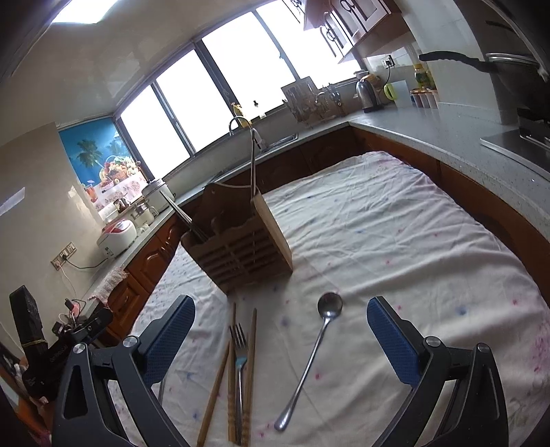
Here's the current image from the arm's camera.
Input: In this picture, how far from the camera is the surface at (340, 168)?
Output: about 60.9cm
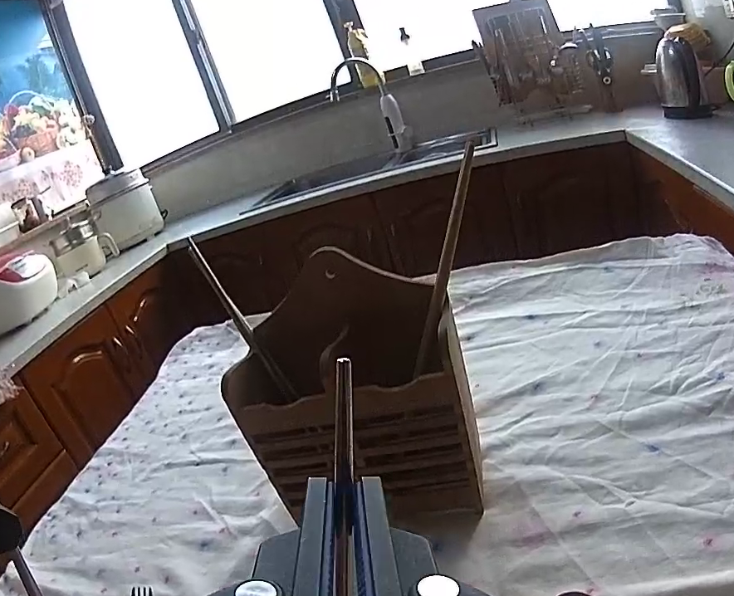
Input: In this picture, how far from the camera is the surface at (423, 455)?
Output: about 31.4cm
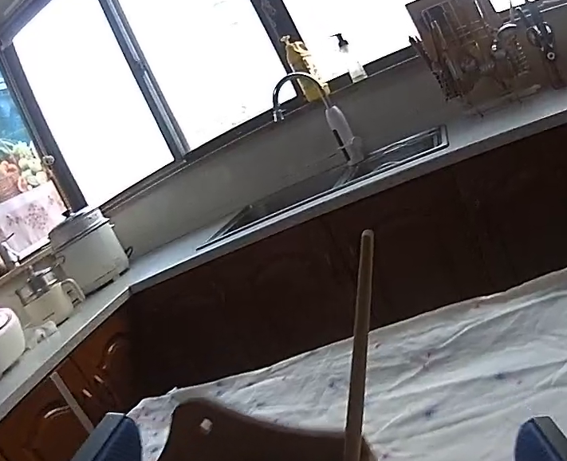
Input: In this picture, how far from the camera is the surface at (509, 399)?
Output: about 36.1cm
